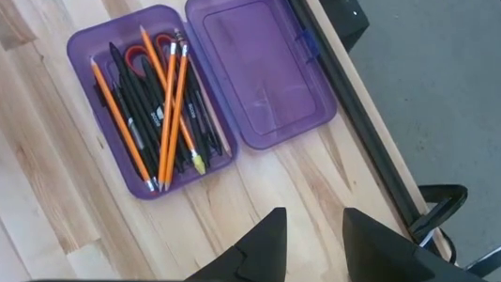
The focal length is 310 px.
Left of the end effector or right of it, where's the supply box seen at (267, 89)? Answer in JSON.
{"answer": "left"}
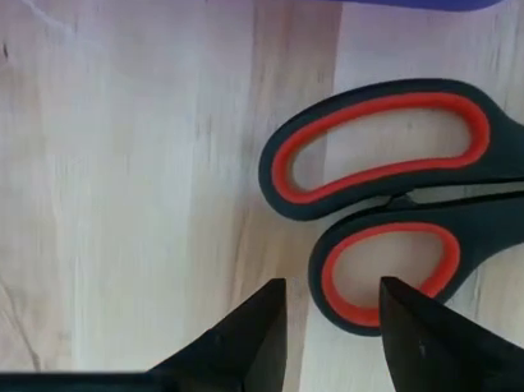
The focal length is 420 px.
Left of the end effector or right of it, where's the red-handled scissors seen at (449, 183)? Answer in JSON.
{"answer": "right"}
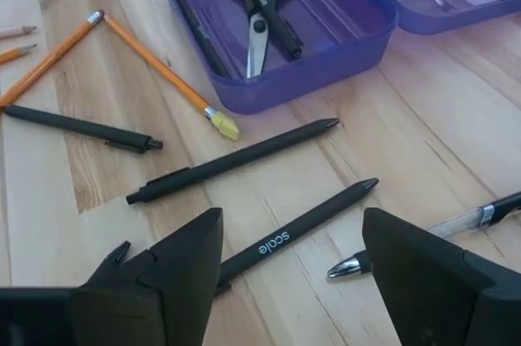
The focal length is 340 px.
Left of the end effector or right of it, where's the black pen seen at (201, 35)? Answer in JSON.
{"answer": "left"}
